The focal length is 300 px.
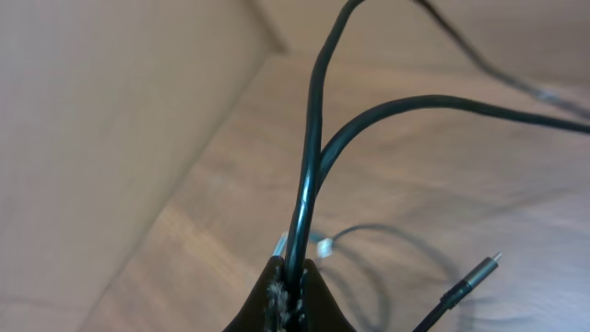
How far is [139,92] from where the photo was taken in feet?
1.644

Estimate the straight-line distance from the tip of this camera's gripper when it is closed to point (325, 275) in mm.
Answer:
287

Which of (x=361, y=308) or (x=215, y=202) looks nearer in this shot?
(x=361, y=308)

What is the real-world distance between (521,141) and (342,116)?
232mm

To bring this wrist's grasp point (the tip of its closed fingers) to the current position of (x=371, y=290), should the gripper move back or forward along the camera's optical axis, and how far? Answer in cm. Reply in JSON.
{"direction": "forward", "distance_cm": 23.6}

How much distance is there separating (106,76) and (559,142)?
0.604m

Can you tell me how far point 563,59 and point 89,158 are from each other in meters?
0.637

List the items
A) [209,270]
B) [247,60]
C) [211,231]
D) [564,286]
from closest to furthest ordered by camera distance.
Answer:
1. [564,286]
2. [209,270]
3. [211,231]
4. [247,60]

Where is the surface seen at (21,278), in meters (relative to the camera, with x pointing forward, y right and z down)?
(0.447, -0.413, 0.169)

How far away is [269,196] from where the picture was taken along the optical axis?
461mm

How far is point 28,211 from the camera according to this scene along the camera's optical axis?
0.432m

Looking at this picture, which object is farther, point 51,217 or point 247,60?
point 247,60

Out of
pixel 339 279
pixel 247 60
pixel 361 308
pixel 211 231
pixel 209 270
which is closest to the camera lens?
pixel 361 308

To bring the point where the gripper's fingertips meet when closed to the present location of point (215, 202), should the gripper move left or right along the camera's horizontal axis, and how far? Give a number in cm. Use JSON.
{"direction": "left", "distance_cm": 13.7}

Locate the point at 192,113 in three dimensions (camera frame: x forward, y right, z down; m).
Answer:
(0.578, -0.201, -0.102)

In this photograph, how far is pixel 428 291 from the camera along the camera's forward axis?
1.002ft

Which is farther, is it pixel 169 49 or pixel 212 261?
pixel 169 49

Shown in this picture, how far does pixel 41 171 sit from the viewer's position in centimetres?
43.1

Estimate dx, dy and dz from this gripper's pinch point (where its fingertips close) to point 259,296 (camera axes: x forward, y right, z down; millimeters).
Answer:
(-29, -7, -5)

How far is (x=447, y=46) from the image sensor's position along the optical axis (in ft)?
1.247

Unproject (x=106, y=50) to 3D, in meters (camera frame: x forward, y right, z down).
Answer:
(0.452, -0.289, -0.177)

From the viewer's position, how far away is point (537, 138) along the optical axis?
32.7 centimetres

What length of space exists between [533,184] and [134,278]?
59.0 cm

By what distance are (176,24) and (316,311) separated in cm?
56.8

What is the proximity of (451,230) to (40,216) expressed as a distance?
0.565 m

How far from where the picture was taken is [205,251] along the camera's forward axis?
1.537 ft

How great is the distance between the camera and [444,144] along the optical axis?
0.372 m
